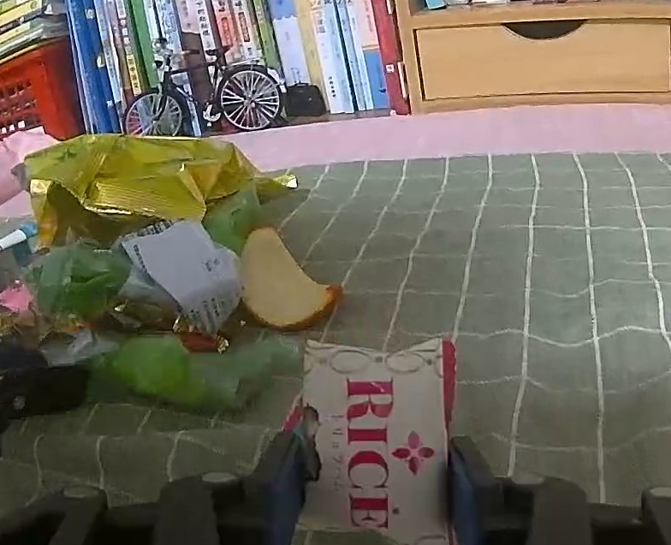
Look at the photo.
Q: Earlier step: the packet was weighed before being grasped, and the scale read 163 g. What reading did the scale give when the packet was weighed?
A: 163 g
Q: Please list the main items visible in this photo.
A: Packet, wrappers, paper, books, model bicycle, drawer, checked cloth
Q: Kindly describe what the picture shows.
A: A gripper holds a small printed packet above a green checked cloth, with a pile of crumpled wrappers to the left and a bookshelf in the background.
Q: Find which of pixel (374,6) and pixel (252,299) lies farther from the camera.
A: pixel (374,6)
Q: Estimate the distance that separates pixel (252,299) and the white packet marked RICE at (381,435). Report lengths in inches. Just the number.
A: 6.6
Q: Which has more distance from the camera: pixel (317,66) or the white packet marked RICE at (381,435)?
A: pixel (317,66)
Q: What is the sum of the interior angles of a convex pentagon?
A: The interior angles of a convex pentagon sum to 540 degrees.
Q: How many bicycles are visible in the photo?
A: There is one bicycle in the photo.
